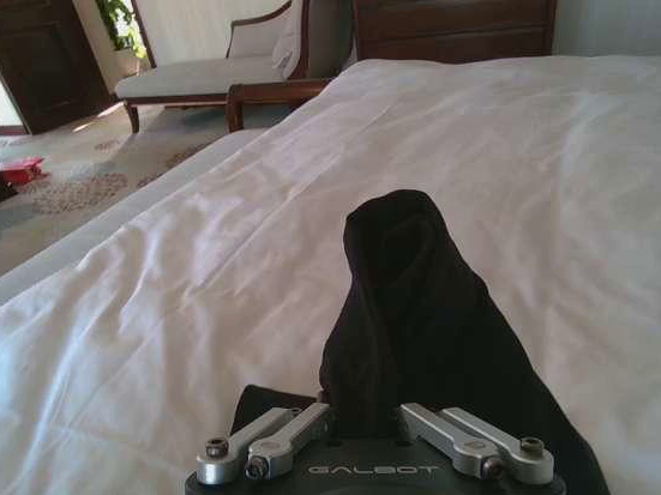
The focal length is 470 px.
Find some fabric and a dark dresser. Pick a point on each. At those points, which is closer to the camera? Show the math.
Fabric: at (202, 77), depth ≈ 323.1 cm
Dark dresser: at (442, 30), depth ≈ 268.0 cm
Compare the depths: 268.0 < 323.1
Closer: dark dresser
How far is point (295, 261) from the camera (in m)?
0.604
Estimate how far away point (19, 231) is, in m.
2.472
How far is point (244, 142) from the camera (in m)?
1.601
